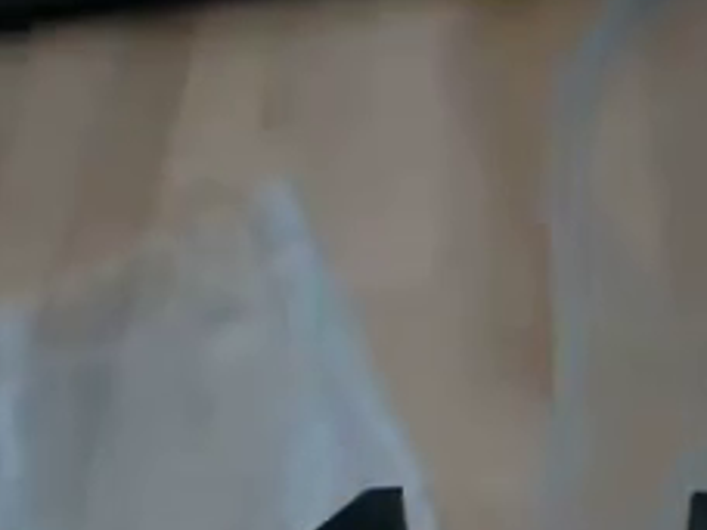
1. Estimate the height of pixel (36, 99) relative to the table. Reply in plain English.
Pixel (36, 99) is 0.0 in above the table.
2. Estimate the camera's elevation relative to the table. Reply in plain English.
The camera is 12.2 in above the table.
